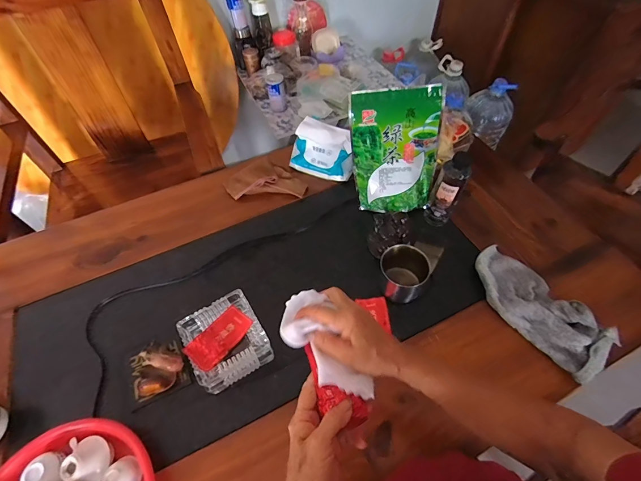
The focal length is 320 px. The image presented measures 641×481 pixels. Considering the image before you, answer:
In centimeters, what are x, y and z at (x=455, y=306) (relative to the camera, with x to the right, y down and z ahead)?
(25.2, 12.4, 60.7)

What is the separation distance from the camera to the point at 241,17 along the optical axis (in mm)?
1316

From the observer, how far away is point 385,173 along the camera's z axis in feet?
2.301

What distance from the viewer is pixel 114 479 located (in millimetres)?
452

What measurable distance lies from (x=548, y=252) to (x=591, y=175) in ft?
2.289

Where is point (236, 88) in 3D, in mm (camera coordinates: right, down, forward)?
(-390, -703, 1505)

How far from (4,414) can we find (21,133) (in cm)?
105.4

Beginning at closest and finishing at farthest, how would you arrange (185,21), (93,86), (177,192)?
1. (177,192)
2. (93,86)
3. (185,21)

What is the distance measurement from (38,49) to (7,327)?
2.977 feet

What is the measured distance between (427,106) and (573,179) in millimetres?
889

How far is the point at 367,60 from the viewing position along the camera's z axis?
57.19 inches

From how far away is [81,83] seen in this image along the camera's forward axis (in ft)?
3.682

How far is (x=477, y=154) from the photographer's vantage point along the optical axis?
78.2cm

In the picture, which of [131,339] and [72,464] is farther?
[131,339]

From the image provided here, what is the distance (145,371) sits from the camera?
1.795 ft

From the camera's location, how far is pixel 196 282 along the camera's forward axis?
0.682 m

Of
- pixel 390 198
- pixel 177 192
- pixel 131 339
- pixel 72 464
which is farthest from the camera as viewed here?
pixel 177 192

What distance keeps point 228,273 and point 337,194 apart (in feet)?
1.008

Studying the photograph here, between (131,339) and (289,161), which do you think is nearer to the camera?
(131,339)

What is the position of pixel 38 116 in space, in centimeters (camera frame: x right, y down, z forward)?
(-112.4, -49.3, 129.3)

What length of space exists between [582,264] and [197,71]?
58.94 inches

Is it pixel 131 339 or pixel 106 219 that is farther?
pixel 106 219

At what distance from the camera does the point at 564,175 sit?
1.169 m
